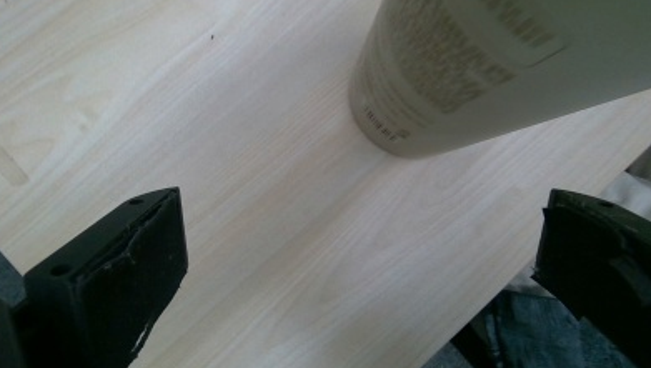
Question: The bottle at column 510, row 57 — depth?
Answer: 0.089 meters

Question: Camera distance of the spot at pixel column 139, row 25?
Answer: 0.211 meters

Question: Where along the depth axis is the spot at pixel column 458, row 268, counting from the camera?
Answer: 0.214 meters

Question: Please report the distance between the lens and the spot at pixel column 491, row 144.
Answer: 0.219 meters

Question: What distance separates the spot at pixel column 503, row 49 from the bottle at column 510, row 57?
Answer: 0.003 meters

